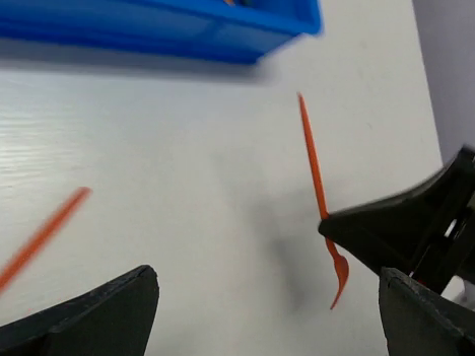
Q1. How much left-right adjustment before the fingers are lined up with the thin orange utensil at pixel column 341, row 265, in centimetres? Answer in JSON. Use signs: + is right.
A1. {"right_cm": 6.3}

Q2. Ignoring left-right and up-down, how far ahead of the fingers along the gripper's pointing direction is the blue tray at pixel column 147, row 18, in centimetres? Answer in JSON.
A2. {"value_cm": 19.2}

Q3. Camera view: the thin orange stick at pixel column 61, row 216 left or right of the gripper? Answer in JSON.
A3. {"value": "left"}

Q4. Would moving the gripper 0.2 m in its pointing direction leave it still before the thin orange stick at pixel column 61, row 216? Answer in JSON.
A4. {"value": false}

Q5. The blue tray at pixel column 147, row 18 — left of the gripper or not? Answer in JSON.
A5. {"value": true}

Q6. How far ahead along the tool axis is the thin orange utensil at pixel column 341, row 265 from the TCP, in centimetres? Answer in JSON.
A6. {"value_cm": 13.6}

